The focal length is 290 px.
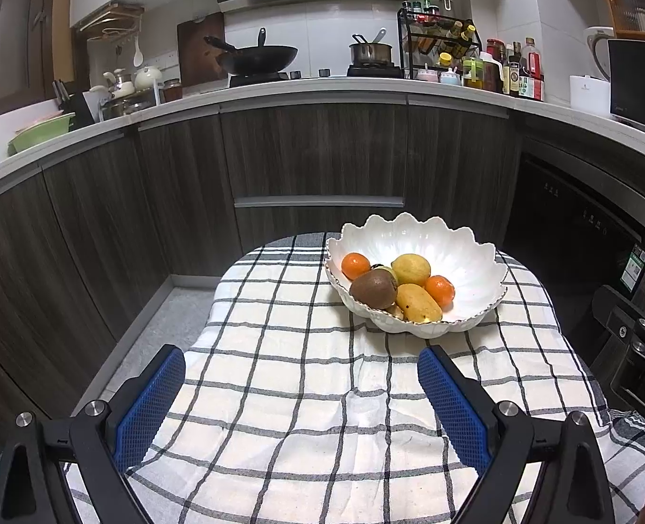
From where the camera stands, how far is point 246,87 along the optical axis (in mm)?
758

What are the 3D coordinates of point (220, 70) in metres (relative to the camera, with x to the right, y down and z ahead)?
(-0.496, -0.978, 1.186)

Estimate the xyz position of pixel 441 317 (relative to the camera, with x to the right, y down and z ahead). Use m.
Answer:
(0.163, 0.074, 0.372)

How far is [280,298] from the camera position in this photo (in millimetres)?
458

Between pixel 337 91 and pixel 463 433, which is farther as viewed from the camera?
pixel 337 91

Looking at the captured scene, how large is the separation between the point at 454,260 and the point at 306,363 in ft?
1.038

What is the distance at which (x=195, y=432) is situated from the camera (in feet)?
0.838

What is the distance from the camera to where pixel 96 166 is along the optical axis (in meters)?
0.711

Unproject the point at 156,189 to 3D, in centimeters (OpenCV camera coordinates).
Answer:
(-64.4, -28.9, 98.7)

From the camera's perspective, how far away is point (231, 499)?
19.5 centimetres

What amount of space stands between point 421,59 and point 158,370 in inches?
58.32

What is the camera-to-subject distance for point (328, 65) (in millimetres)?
1185

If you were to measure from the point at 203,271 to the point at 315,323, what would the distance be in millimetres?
932

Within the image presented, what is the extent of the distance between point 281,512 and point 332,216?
899mm

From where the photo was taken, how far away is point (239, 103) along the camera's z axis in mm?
806

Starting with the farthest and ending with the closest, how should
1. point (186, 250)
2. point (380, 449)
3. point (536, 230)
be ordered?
point (186, 250), point (536, 230), point (380, 449)

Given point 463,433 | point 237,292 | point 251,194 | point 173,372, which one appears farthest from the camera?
point 251,194

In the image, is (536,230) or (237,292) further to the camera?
(536,230)

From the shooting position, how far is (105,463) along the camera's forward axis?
0.040 metres

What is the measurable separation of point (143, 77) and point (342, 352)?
62.55 inches

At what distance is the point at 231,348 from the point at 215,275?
0.895m

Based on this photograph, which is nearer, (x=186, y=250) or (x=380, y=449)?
(x=380, y=449)

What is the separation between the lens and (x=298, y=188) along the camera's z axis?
96.1cm
